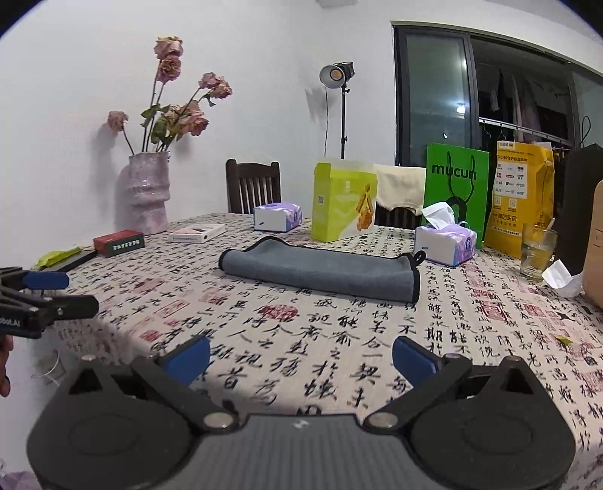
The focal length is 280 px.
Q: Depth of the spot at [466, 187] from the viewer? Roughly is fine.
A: 610 millimeters
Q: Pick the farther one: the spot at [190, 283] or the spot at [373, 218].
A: The spot at [373, 218]
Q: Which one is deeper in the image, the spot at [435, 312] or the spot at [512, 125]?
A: The spot at [512, 125]
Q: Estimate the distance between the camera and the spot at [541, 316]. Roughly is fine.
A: 285 millimeters
